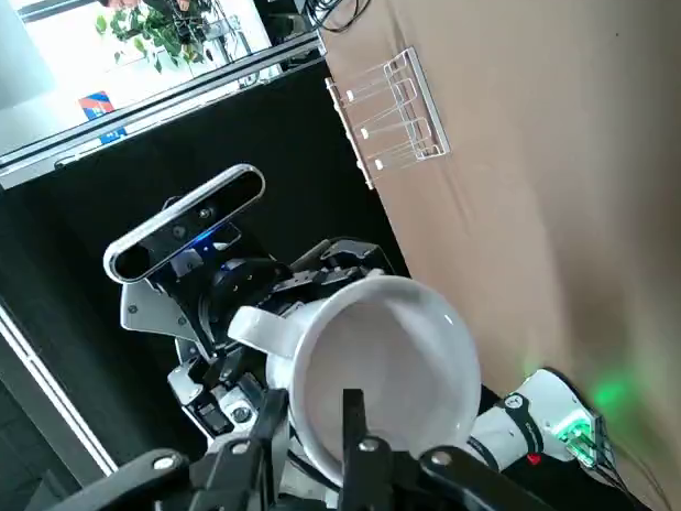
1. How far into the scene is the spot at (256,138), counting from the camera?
Estimated at 52.5 inches.
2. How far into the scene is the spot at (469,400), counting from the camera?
Estimated at 6.6 inches.
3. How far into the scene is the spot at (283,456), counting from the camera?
Estimated at 5.3 inches.
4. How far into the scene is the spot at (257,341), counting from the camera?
Estimated at 6.6 inches.
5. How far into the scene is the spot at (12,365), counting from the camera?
Estimated at 50.0 inches.
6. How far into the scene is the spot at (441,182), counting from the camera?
Estimated at 39.6 inches.
